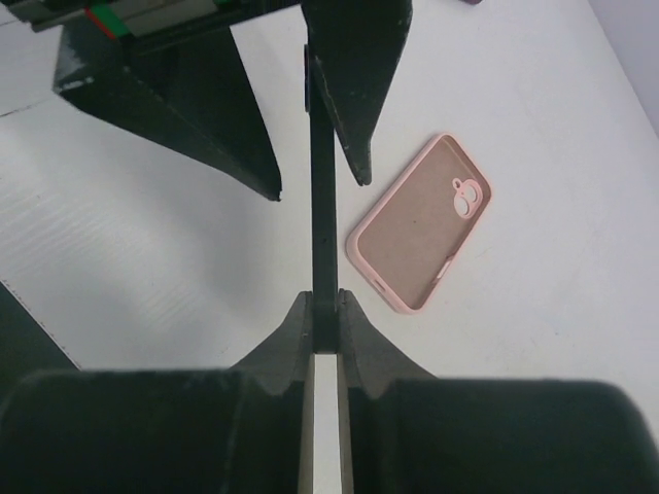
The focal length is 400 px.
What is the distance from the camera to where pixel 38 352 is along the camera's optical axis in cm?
18.5

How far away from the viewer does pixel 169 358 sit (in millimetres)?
211

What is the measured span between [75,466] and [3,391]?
0.655ft

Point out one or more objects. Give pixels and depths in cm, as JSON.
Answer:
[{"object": "empty pink phone case", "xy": [421, 220], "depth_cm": 31.6}, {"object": "black phone", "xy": [324, 206], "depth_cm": 12.3}]

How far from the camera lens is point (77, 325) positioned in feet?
0.635

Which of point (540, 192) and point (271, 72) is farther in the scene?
point (540, 192)

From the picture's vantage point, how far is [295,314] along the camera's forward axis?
11.7cm

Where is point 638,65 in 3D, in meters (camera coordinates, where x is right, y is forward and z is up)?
(0.416, 0.538, 0.253)

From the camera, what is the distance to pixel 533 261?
1.249ft

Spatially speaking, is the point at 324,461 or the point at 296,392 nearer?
the point at 296,392

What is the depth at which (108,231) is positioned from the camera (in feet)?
0.681

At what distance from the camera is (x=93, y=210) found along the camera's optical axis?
20.6 cm

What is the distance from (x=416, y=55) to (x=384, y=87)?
0.935 ft

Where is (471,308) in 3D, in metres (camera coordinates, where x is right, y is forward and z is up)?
(0.115, 0.329, -0.046)

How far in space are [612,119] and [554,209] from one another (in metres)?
0.205

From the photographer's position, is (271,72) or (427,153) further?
(427,153)

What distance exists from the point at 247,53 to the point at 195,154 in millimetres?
177

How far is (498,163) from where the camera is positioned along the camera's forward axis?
1.245ft
